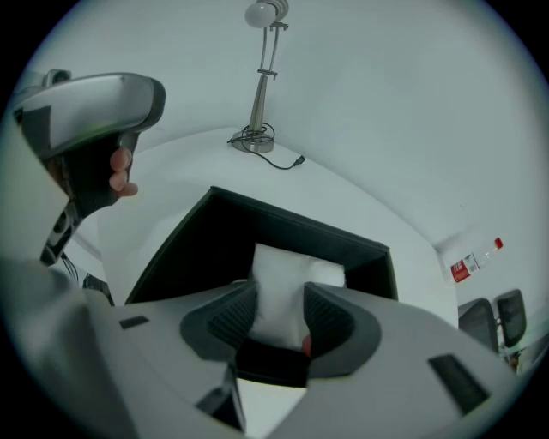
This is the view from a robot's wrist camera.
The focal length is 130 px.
From the camera, how far is point (337, 179) in cm? Tell me briefly. -> Estimated at 39.5 centimeters.
Which is nearer to us in this shot, point (271, 334) or point (244, 99)? Tell me briefly. -> It's point (271, 334).
Identify whichever of point (242, 130) and point (384, 225) lies farther from the camera. Tell me briefly. -> It's point (242, 130).
How far into the scene is point (256, 120), counting from the camera in cm? Tell me briefly. -> Estimated at 35.8 centimeters.
Compute the depth of point (256, 152) in camera coordinates. Measure in cm. Tell me briefly. -> Estimated at 39.3 centimeters.
dist point (256, 120) to point (337, 179) in cm? Tell me briefly. -> 32.7 centimeters or so.
Say how far point (271, 334) is from point (256, 152). Measure in cm. Tell me briefly. -> roughly 44.4 centimeters
